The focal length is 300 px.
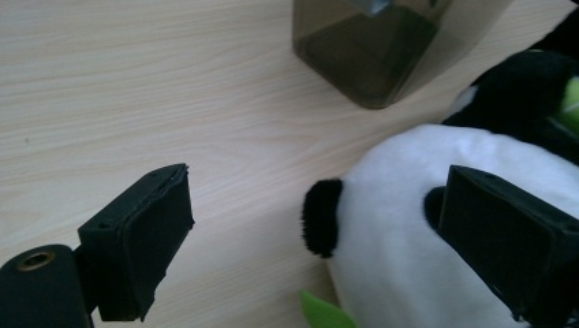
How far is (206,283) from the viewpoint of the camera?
0.179 meters

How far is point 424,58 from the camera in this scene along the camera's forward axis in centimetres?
23.2

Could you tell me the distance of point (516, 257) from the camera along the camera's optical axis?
0.219ft

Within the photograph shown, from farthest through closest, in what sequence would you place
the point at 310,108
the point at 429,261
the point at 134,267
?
the point at 310,108, the point at 429,261, the point at 134,267

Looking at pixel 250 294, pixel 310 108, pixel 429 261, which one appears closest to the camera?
pixel 429 261

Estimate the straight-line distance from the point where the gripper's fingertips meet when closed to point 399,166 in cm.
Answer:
4.4

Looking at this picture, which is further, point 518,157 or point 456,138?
point 456,138

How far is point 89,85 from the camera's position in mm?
255

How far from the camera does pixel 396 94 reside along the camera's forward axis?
0.263m

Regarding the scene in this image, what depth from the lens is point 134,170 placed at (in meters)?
0.215

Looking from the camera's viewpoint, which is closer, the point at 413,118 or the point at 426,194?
the point at 426,194

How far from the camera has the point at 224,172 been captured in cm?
22.1

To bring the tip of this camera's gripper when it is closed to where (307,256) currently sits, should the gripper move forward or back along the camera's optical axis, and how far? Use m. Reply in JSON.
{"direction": "forward", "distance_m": 0.081}

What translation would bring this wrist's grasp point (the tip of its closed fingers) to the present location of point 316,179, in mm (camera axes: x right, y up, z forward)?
(11, -4, 114)

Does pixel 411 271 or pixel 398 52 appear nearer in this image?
pixel 411 271

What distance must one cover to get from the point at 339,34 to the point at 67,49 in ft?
0.826

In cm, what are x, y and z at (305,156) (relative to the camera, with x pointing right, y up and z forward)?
(1.2, 0.6, 23.8)

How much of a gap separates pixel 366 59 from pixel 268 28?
142 mm

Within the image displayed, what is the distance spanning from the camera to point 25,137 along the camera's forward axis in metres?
0.220

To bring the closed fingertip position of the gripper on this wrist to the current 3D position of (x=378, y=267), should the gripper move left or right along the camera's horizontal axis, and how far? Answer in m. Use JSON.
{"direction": "right", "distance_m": 0.026}

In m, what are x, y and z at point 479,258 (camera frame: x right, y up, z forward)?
(0.050, -0.025, 0.077)

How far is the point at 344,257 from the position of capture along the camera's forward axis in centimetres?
13.2

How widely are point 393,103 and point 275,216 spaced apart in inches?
6.31

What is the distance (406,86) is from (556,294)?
0.226 metres

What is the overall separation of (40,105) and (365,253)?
27.2 centimetres

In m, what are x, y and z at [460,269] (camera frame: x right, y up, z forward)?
(0.052, -0.032, 0.090)
